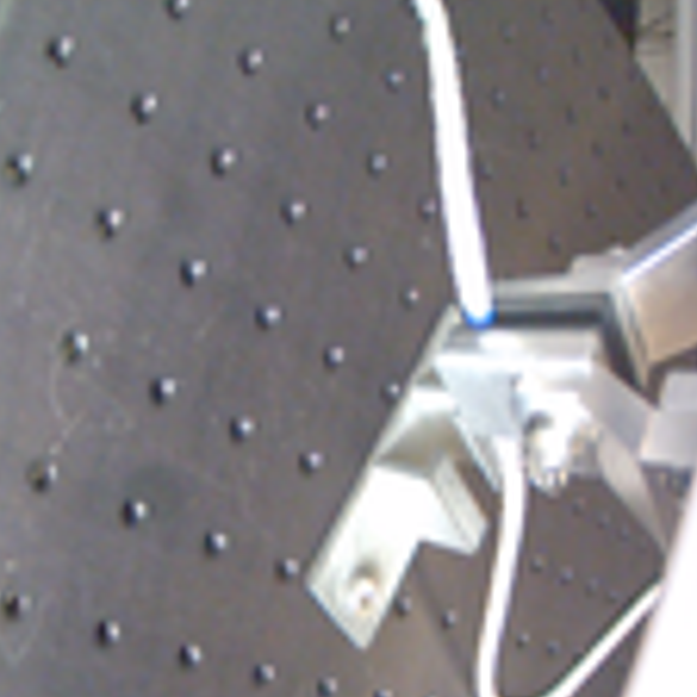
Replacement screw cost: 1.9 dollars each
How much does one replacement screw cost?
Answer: 1.9 dollars
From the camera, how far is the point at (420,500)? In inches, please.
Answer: 7.7 inches.
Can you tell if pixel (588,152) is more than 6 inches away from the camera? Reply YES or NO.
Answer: YES.
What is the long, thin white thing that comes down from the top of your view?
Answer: It looks like a white cable.
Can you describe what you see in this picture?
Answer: A pale metal bracket and a metal assembly with white cables sit on a dark surface covered in a regular grid of small holes or studs.
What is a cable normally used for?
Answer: Carrying power or signals
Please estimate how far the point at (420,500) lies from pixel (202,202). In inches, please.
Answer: 3.6 inches.
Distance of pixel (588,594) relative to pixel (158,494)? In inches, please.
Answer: 8.7 inches.
